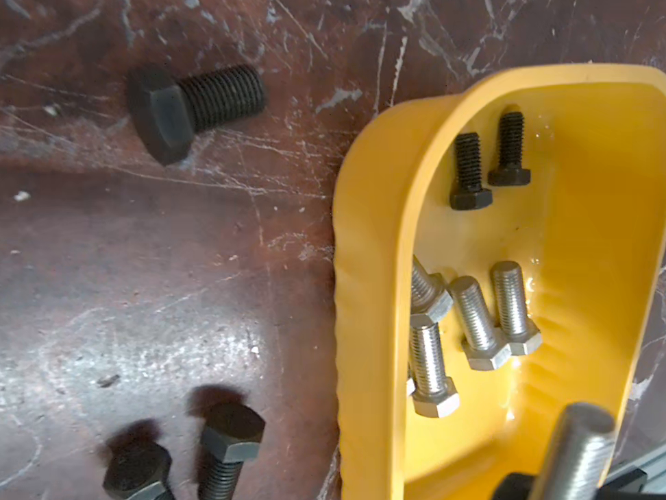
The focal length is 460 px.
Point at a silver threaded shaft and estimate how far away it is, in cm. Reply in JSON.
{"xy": [467, 294], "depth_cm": 23.7}
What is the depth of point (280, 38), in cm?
16.5
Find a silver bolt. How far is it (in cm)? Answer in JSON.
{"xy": [486, 346], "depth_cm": 25.0}
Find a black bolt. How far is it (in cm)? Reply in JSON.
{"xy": [472, 197], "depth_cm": 21.3}
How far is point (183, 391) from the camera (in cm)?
18.8
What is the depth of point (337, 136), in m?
0.19
